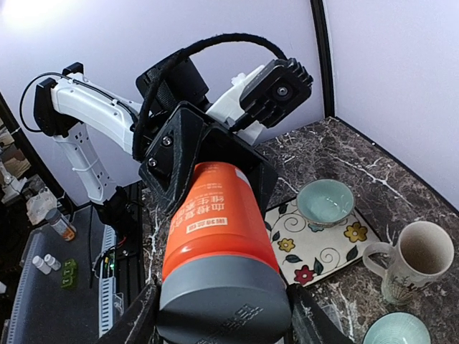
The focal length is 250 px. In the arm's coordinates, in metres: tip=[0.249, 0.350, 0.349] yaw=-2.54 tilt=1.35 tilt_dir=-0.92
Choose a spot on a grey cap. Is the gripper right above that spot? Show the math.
Grey cap: pixel (219, 299)
Going straight down, the gripper lands at: (223, 297)
Gap right in the image ≈ 0.003 m
Gap up in the image ≈ -0.009 m
Image right, in the arm's axes = (cos(yaw), sin(yaw)) = (cos(-2.54), sin(-2.54)) = (-0.824, -0.566)
Image up, in the arm's axes = (-sin(yaw), cos(yaw)) = (0.566, -0.824)
Move = gap right × image right + gap up × image up = 0.003 × (-0.824, -0.566) + (-0.009) × (0.566, -0.824) = (-0.008, 0.006) m
Target = tip + move = (0.249, 0.350) + (-0.008, 0.006) = (0.241, 0.356) m
Length of the move = √((-0.008)² + 0.006²) = 0.010 m
Lined up (within 0.02 m)? 0.010 < 0.02, so yes
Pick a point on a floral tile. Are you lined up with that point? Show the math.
Floral tile: pixel (310, 251)
Going straight down, the gripper lands at: (223, 297)
Gap right in the image ≈ 0.093 m
Gap up in the image ≈ 0.211 m
Image right, in the arm's axes = (cos(yaw), sin(yaw)) = (cos(-2.54), sin(-2.54)) = (-0.824, -0.566)
Image up, in the arm's axes = (-sin(yaw), cos(yaw)) = (0.566, -0.824)
Move = gap right × image right + gap up × image up = 0.093 × (-0.824, -0.566) + 0.211 × (0.566, -0.824) = (0.043, -0.227) m
Target = tip + move = (0.249, 0.350) + (0.043, -0.227) = (0.292, 0.123) m
Length of the move = √(0.043² + (-0.227)²) = 0.231 m
Lined up (within 0.02 m)? 0.231 ≥ 0.02, so no
